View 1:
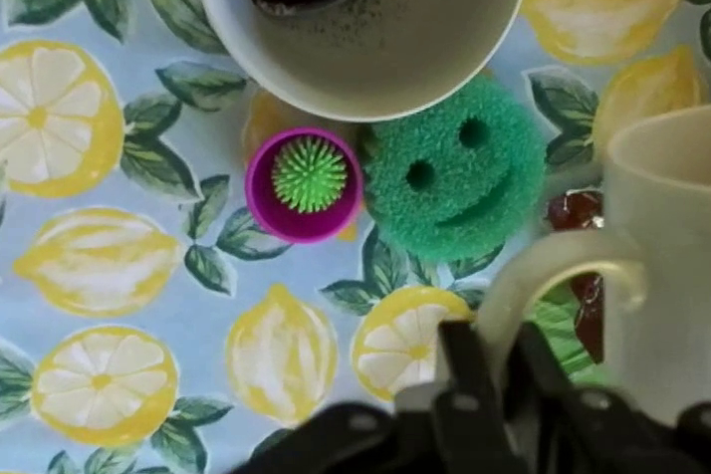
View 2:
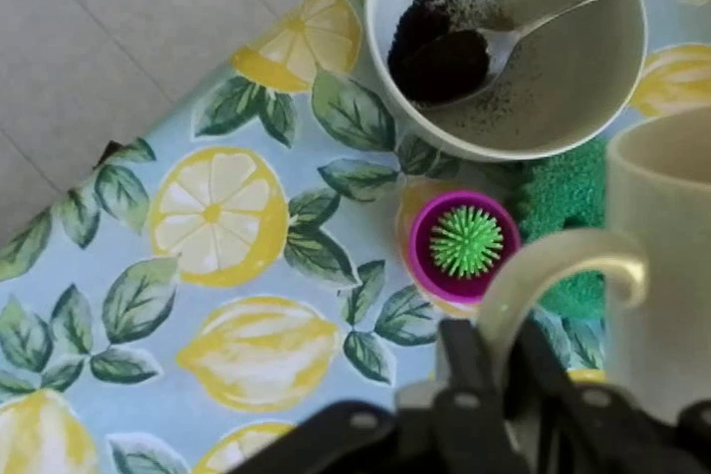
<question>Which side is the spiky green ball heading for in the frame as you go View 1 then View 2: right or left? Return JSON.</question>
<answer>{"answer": "right"}</answer>
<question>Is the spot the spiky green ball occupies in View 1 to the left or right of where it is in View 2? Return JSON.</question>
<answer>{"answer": "left"}</answer>
